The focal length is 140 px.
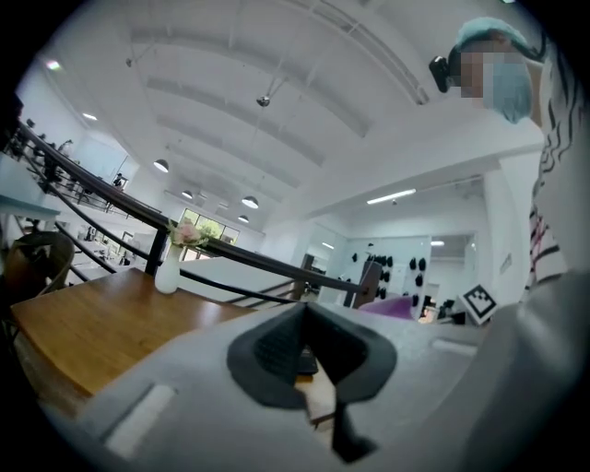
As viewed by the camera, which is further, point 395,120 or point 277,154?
point 277,154

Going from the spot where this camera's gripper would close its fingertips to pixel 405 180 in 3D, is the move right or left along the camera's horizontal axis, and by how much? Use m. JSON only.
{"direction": "right", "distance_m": 1.261}

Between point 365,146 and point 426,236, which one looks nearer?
point 365,146

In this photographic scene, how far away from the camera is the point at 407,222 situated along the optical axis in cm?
296.3

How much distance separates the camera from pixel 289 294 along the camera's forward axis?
247.3 centimetres

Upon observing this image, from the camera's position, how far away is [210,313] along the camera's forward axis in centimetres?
52.0

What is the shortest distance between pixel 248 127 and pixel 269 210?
3.567 meters

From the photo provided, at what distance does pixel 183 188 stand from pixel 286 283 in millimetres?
6452

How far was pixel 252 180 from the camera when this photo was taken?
5.002 meters

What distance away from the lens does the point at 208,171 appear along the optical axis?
15.200ft

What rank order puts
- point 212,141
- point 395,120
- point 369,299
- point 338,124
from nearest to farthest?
point 369,299 → point 395,120 → point 338,124 → point 212,141

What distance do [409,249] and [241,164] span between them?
5640 millimetres

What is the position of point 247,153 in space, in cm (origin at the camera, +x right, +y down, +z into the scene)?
(-160.0, -261.3, 389.1)

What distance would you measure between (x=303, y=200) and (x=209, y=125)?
3595 millimetres

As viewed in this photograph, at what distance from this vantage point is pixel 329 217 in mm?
4542

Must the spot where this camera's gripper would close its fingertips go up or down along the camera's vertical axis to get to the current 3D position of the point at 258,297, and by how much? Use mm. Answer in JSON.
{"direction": "down", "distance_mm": 372}

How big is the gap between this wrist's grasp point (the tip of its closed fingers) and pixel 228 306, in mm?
789

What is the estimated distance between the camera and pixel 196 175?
4.964 m

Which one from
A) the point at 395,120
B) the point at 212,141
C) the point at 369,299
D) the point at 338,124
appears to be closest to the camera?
the point at 369,299

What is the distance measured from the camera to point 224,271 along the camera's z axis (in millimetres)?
2009

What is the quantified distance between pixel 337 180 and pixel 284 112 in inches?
79.33

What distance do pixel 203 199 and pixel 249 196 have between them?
10.810 feet

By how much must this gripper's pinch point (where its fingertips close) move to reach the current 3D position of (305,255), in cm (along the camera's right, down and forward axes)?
(14.1, 34.5, 262.8)

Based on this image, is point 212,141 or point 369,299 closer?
point 369,299

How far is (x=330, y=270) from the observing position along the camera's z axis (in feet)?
14.490

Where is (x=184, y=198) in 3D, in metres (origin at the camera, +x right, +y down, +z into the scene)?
(-5.188, -1.708, 5.241)

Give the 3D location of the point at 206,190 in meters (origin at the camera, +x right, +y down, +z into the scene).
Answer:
(-4.399, -2.179, 5.779)
